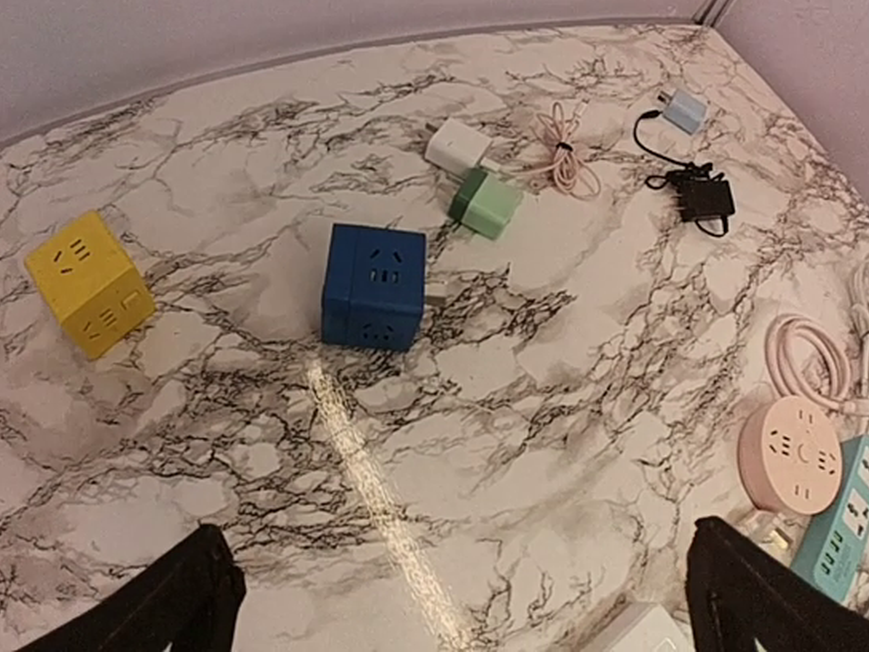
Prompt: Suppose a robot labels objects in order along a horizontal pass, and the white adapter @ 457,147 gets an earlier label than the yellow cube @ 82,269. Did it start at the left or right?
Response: right

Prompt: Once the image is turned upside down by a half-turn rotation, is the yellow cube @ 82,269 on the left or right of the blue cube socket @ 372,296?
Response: right

